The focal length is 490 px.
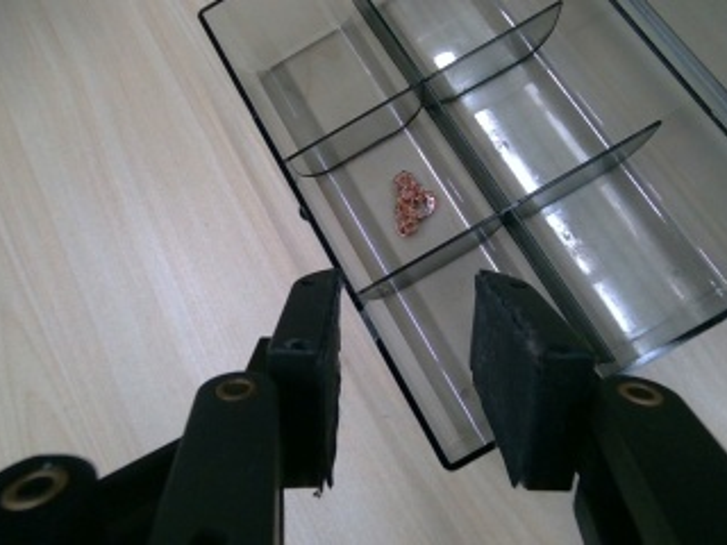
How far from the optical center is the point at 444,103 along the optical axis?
0.678 feet

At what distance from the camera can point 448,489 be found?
177 millimetres

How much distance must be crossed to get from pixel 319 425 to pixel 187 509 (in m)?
0.03

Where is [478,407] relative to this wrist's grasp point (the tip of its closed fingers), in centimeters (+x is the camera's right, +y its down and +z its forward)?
(3.5, 4.1, 6.9)

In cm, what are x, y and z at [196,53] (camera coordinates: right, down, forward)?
(-8.0, -10.5, 23.5)

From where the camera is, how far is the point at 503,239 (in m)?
0.19

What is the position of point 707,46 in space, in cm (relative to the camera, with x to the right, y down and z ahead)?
(13.6, -9.0, 19.6)

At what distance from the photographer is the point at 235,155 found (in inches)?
8.63

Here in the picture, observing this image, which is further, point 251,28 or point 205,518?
point 251,28

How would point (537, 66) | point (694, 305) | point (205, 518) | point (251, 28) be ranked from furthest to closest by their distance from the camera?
point (251, 28) > point (537, 66) > point (694, 305) > point (205, 518)

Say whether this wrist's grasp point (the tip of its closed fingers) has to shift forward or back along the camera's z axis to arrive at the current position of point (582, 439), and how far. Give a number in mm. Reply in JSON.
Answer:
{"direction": "back", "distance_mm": 41}

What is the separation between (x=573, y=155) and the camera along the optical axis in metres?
0.20

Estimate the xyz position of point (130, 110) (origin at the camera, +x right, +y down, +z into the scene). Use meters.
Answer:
(-0.112, -0.078, 0.234)

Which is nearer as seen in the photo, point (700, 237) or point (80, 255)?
point (700, 237)

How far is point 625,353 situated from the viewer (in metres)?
0.17

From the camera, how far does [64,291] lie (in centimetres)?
21.7

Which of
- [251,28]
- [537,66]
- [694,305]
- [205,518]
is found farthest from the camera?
[251,28]

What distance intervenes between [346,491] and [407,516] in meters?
0.02

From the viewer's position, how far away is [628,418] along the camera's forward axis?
0.202ft

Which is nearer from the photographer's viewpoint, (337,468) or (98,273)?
(337,468)

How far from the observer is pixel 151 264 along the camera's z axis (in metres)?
0.21

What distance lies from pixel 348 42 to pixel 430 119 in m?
0.05

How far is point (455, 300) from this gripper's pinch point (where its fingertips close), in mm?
82

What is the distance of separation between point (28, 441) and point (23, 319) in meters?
0.05

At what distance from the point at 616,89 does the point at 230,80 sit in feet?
0.55

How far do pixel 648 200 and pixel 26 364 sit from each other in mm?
265

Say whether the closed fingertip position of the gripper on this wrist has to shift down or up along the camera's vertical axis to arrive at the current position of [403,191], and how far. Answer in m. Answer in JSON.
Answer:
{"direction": "up", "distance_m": 0.041}
